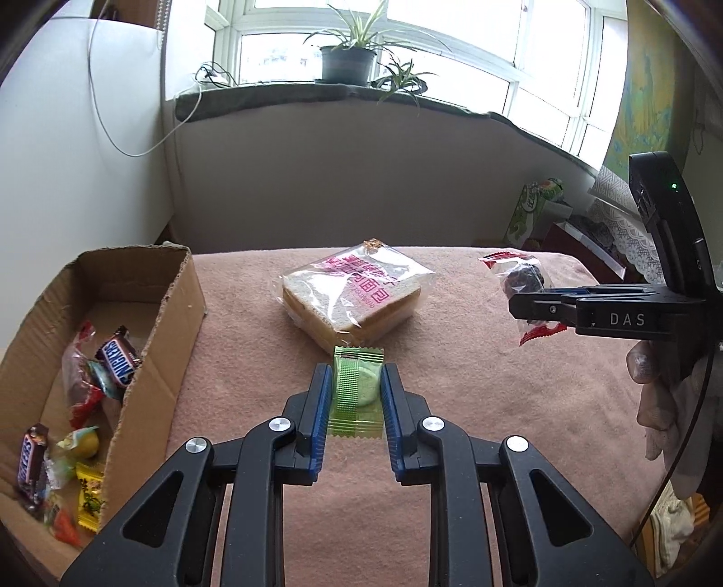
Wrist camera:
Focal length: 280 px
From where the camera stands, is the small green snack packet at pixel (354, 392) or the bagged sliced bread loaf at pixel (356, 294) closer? the small green snack packet
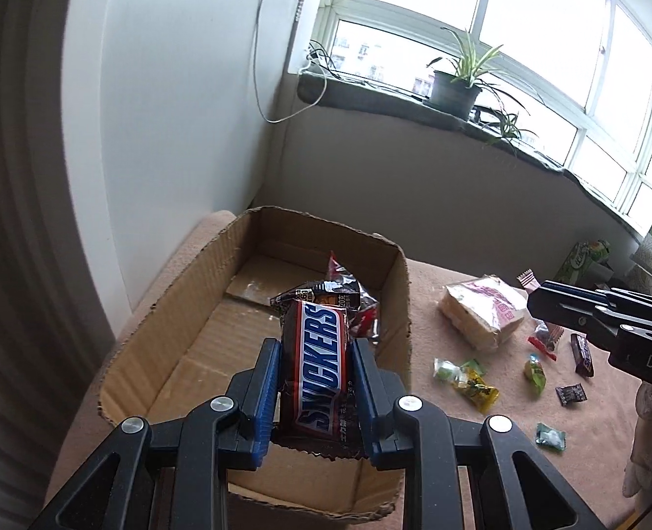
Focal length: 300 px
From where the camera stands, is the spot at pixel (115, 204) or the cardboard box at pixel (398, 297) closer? the spot at pixel (115, 204)
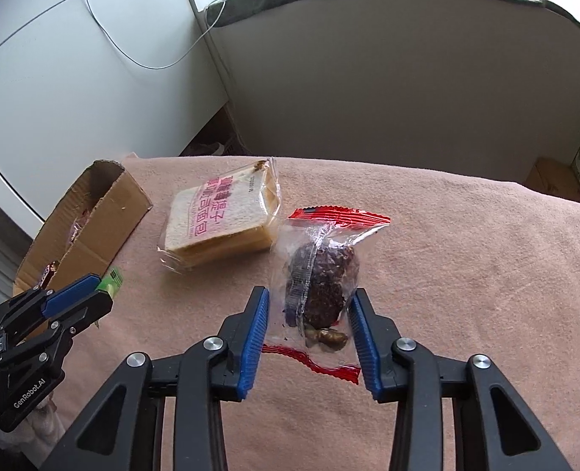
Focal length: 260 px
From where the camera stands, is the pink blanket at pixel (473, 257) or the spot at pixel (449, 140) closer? the pink blanket at pixel (473, 257)
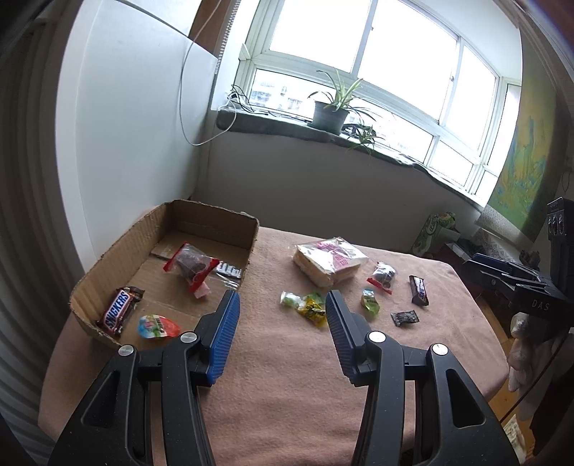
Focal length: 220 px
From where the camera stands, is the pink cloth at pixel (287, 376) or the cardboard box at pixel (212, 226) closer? the pink cloth
